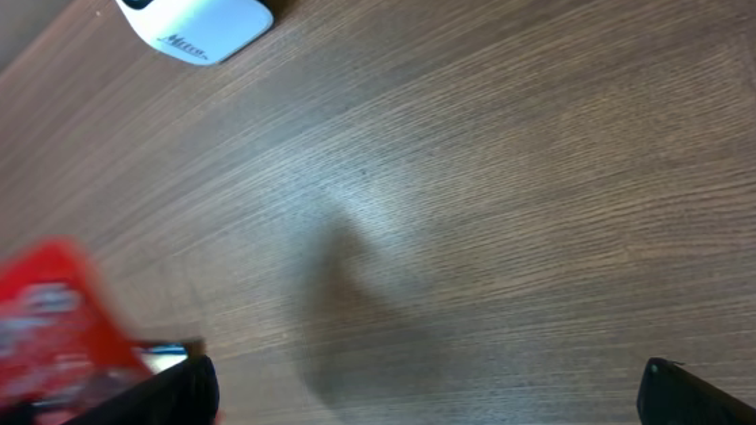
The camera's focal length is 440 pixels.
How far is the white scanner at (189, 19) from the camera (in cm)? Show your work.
Actual size ≈ 9.9 cm
Opposite edges: (128, 19), (273, 19)
Size in pixels = 273 - 128 = 145 px
Distance = focal length * actual size / size in pixels = 440 * 9.9 / 145 = 30.0 cm
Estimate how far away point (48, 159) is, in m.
0.485
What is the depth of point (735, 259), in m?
0.224
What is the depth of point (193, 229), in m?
0.395
